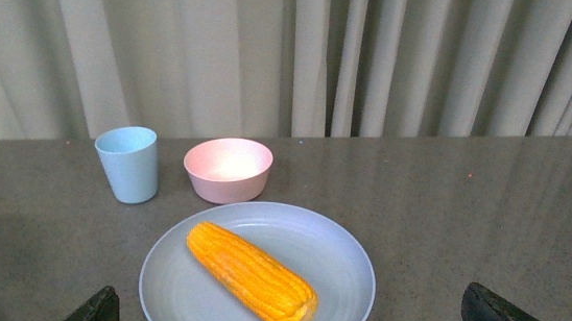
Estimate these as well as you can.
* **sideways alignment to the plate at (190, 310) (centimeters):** left 6.8
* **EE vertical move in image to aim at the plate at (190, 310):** down
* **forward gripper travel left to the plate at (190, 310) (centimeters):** 20.7
